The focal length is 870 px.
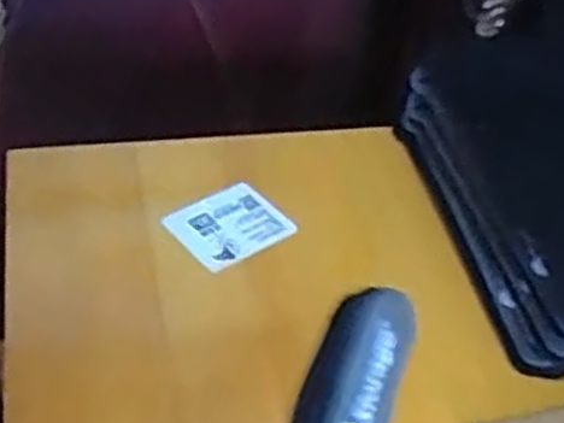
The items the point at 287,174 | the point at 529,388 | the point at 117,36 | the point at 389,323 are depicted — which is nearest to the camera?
the point at 389,323

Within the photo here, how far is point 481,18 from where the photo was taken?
2.033ft

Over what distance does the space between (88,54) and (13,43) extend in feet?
0.16

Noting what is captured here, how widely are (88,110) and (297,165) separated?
160 millimetres

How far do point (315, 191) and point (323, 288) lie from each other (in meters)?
0.08

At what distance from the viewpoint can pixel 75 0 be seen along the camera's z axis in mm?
576

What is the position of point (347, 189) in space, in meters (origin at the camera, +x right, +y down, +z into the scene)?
(0.039, -0.013, 0.528)

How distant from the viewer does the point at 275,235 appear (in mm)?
482

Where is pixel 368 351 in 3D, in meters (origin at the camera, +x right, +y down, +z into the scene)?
(0.021, 0.034, 0.213)

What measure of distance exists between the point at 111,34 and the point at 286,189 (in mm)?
173

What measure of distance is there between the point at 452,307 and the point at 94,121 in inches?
11.38

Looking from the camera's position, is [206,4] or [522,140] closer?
[522,140]

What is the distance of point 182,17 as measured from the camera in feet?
1.99

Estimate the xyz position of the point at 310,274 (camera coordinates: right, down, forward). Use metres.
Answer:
(0.015, 0.034, 0.473)

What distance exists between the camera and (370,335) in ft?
0.70

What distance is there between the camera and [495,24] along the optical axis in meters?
0.62

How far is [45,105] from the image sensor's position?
0.60 meters

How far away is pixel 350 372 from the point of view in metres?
0.21

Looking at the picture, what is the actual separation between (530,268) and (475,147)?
0.09 m

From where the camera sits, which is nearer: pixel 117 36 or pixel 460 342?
pixel 460 342

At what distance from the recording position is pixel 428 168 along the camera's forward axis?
51.8 cm

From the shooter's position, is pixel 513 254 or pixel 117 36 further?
pixel 117 36

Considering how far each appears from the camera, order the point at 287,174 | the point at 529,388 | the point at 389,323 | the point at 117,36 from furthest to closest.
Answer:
the point at 117,36
the point at 287,174
the point at 529,388
the point at 389,323
